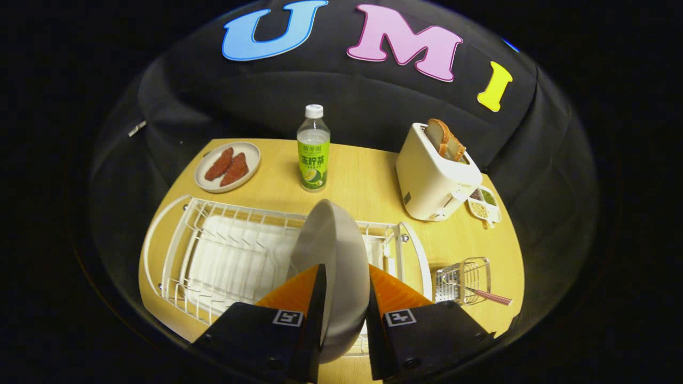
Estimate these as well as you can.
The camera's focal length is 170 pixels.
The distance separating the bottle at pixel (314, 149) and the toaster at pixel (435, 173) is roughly 8.6 inches.
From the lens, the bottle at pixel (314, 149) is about 11.4 inches away.
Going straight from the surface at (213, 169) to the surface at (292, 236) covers 12.4 inches.
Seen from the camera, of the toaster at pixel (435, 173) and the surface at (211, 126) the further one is the surface at (211, 126).
